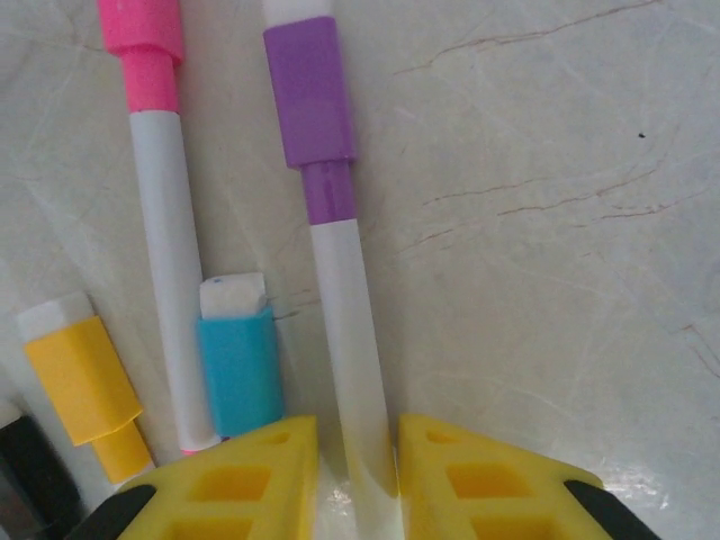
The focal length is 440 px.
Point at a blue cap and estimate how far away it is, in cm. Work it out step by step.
Position in the image: (239, 348)
Endpoints: (206, 379), (278, 367)
Apparent size = √((278 - 206)² + (379 - 367)²) = 73 px
Actual size ≈ 1.4 cm
Distance = focal length × actual size / apparent size = 440 × 1.4 / 73 = 8.4 cm
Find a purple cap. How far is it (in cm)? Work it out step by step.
Position in the image: (304, 50)
Endpoints: (298, 21), (332, 221)
Apparent size = √((332 - 298)² + (221 - 21)²) = 203 px
Actual size ≈ 3.5 cm
Distance = focal length × actual size / apparent size = 440 × 3.5 / 203 = 7.6 cm
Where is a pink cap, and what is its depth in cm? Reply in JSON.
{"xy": [141, 28], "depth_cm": 7.8}
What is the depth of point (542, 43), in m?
0.080
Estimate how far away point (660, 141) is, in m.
0.080
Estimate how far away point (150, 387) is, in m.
0.099
